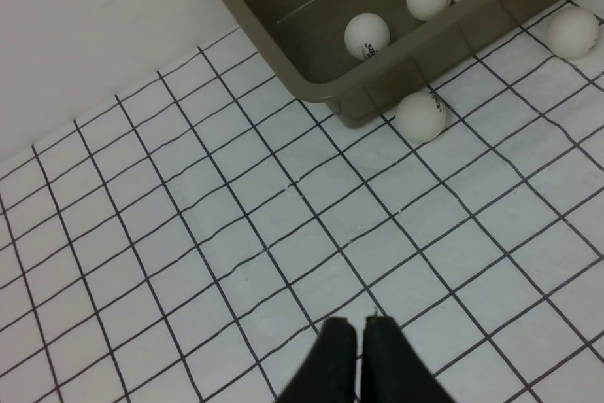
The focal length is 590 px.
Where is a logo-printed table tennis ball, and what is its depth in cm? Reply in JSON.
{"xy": [367, 30], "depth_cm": 50.9}
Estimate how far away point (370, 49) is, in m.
0.513
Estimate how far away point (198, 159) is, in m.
0.529
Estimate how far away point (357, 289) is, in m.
0.432
